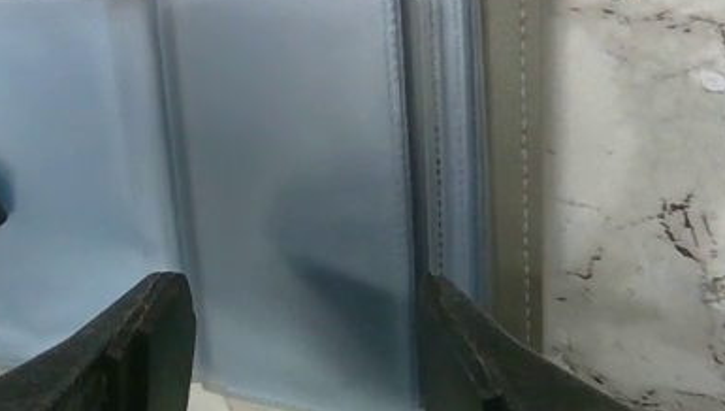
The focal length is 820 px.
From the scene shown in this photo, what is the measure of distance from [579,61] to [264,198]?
0.226 feet

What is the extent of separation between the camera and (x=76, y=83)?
0.174 metres

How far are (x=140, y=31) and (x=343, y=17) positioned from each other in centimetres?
4.5

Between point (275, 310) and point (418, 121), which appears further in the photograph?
point (275, 310)

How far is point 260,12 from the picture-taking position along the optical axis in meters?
0.159

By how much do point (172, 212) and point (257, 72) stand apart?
39 mm

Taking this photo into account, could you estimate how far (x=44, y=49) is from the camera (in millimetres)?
172

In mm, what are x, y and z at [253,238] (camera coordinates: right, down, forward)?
(-24, 7, 175)

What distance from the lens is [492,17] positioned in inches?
6.32

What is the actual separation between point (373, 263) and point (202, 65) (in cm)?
5.4

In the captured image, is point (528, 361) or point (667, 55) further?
point (667, 55)

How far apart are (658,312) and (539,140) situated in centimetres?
4.2

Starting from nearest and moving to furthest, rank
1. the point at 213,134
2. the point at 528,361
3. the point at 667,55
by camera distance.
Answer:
the point at 528,361, the point at 667,55, the point at 213,134

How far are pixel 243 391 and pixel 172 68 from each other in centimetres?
7.6

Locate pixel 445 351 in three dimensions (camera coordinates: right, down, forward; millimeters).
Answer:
(11, 20, 116)

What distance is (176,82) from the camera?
17.0 cm

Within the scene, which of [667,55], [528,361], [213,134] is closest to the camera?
[528,361]

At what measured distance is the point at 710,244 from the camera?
6.23 inches

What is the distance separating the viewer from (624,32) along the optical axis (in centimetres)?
15.3

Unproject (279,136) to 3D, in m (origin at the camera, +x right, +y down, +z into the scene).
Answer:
(-0.017, -0.014, 0.166)

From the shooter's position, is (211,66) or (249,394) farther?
(249,394)

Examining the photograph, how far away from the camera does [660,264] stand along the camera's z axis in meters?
0.163

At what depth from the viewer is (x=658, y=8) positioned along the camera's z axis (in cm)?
15.0
